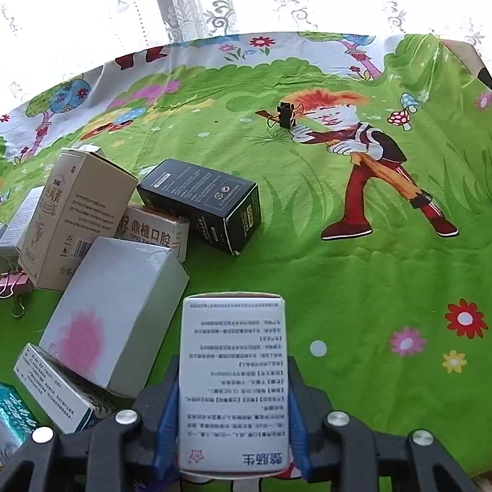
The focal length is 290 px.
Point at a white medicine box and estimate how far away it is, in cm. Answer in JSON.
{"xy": [234, 385], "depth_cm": 9.6}
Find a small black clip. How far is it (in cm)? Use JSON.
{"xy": [285, 114], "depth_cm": 26.2}
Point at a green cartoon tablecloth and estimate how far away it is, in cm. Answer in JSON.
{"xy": [395, 286], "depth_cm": 16.8}
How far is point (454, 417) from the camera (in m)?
0.121
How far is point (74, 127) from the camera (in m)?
0.406
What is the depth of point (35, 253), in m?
0.166
